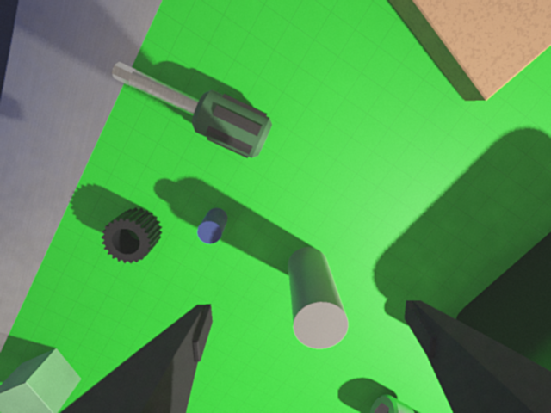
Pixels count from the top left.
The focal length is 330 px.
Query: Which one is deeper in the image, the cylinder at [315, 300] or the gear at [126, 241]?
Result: gear
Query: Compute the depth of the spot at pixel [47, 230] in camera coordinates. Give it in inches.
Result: 8.6
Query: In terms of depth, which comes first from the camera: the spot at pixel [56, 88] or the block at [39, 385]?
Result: spot at pixel [56, 88]
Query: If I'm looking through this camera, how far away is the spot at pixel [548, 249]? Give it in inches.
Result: 8.4
